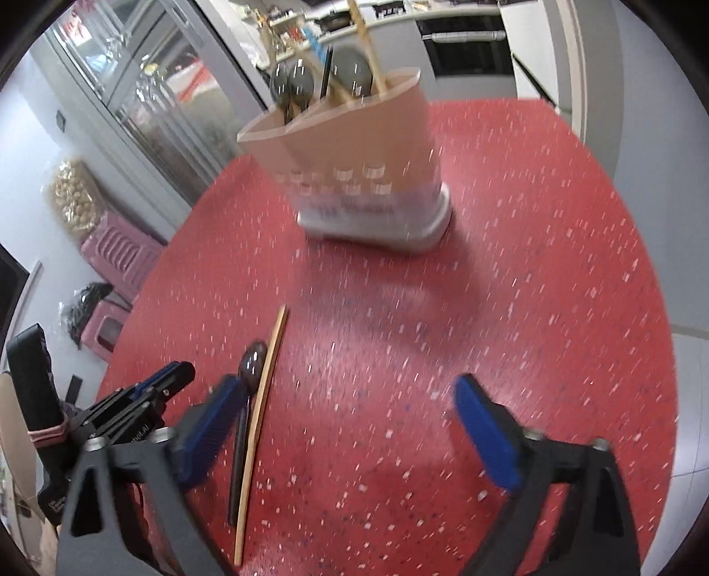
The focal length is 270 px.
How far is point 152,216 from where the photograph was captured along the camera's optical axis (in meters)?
1.03

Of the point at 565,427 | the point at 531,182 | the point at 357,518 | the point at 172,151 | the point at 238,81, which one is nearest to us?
the point at 565,427

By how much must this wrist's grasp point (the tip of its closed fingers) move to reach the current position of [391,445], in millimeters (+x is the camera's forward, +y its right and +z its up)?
(20, 25, -50)

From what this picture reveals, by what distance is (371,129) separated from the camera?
13.3cm

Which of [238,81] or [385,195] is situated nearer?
[385,195]

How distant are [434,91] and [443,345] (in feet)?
6.20

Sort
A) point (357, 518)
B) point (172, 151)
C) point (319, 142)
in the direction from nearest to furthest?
1. point (357, 518)
2. point (319, 142)
3. point (172, 151)

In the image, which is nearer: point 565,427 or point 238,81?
point 565,427

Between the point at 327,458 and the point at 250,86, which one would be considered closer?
the point at 327,458

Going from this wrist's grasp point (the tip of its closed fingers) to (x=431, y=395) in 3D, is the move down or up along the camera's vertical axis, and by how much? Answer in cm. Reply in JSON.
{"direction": "down", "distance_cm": 2.0}

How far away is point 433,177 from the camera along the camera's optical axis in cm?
17.8

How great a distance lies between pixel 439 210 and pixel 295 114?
0.16 meters

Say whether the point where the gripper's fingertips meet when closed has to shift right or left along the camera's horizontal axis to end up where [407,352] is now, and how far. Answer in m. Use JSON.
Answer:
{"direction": "right", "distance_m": 0.039}

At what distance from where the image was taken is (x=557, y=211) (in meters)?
0.18

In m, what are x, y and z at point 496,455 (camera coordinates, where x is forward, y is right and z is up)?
(0.061, 0.043, -0.044)

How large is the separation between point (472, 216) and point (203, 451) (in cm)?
24.6

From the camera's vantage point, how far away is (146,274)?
117.2 cm

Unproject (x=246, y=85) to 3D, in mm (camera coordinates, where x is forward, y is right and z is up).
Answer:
(422, -221, 472)

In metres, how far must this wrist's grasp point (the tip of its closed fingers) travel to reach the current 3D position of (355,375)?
0.06

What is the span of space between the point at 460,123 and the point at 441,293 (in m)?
0.30

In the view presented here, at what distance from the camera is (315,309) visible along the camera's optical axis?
228 mm

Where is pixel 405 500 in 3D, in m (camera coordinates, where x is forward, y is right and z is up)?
(0.127, 0.034, -0.115)

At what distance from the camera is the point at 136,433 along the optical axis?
0.358 feet

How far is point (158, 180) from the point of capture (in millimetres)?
843

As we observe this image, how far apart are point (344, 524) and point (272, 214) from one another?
353 millimetres

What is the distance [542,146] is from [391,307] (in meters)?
0.28

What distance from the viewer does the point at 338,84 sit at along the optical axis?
0.17 meters
